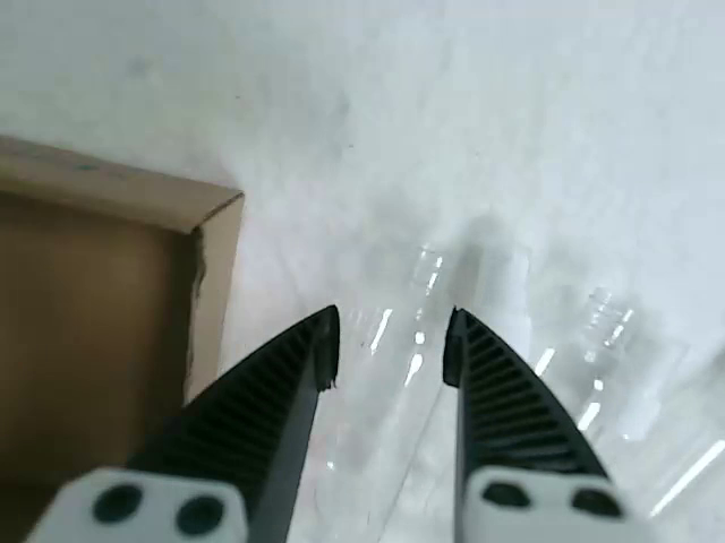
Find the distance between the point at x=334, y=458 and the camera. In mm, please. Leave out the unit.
228
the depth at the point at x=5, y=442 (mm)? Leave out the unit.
220
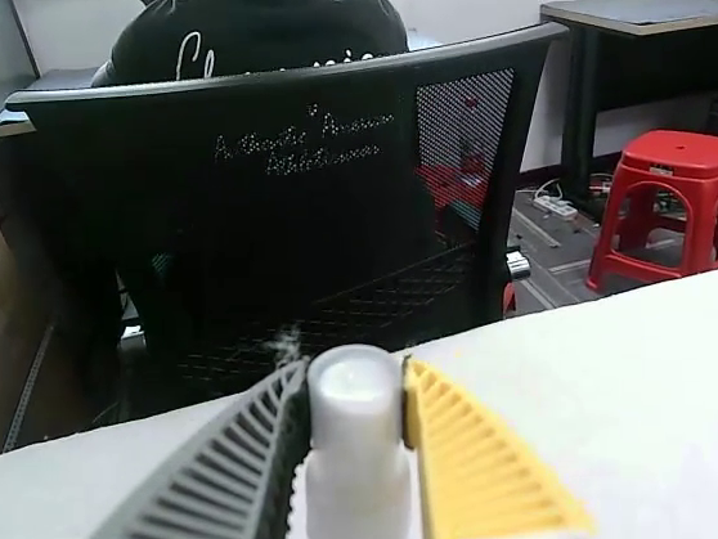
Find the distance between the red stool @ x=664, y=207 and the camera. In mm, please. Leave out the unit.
1811
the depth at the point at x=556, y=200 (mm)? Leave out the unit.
2291
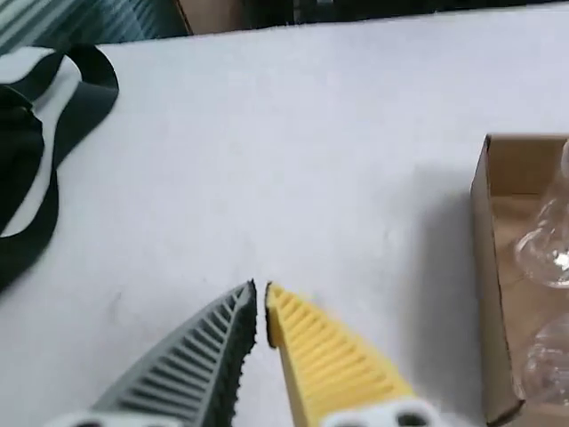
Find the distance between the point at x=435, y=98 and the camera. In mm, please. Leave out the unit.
328
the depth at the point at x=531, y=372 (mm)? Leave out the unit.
196
